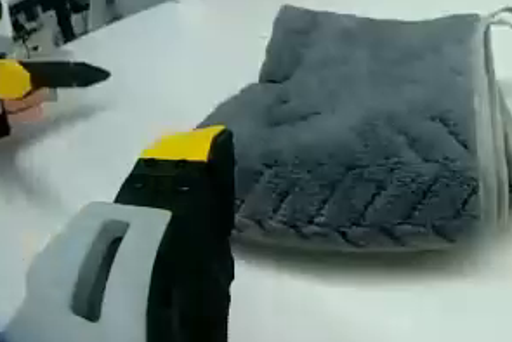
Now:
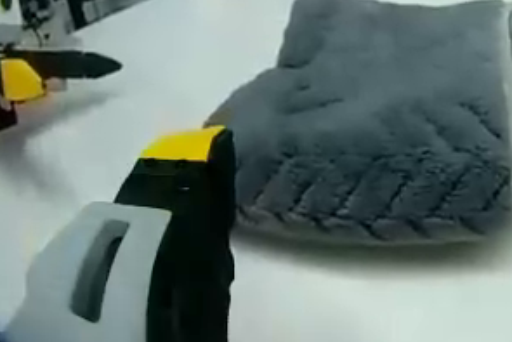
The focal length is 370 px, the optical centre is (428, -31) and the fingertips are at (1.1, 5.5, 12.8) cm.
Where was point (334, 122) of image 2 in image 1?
[313, 134]
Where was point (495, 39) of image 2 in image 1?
[468, 53]
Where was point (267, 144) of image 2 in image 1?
[249, 156]
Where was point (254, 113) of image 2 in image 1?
[238, 126]
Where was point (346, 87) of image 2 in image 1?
[324, 101]
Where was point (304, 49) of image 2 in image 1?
[285, 65]
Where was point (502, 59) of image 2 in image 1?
[474, 73]
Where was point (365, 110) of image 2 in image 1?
[342, 123]
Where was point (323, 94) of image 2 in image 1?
[303, 108]
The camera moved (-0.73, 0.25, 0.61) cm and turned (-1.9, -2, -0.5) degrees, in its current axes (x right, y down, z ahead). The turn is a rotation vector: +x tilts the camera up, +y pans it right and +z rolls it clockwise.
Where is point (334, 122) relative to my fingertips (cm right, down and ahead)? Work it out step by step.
Match in image 1: (313, 134)
Lens distortion: too large to triangulate
Estimated depth ≈ 14.9 cm
Right of the camera ≈ -4.1 cm
Down from the camera ≈ 6.8 cm
From the fingertips = (right, down, depth) − fingertips = (-4.1, 6.8, 14.9) − (1.1, 5.5, 12.8) = (-5.2, 1.3, 2.1) cm
Between the fingers? no
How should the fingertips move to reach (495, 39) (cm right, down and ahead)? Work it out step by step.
Match in image 1: (468, 53)
Lens distortion: small
Without the rotation = (468, 53) rotated by (1.9, 2, 0.5) degrees = (480, 41)
Shift in x = 480 − 495 = -15 px
Pixels from centre = 480 − 428 = 52 px
Depth = (focal length × move right − pixels from centre × move ahead) / shift = (370 × (-0.73) − 52 × 0.61) / (-15) = (-270.1 − 31.72) / (-15) = -301.82 / (-15) = 20.1 cm
Right of the camera ≈ 3.8 cm
Down from the camera ≈ 3.9 cm
From the fingertips = (right, down, depth) − fingertips = (3.8, 3.9, 20.1) − (1.1, 5.5, 12.8) = (2.7, -1.6, 7.3) cm
Between the fingers? no
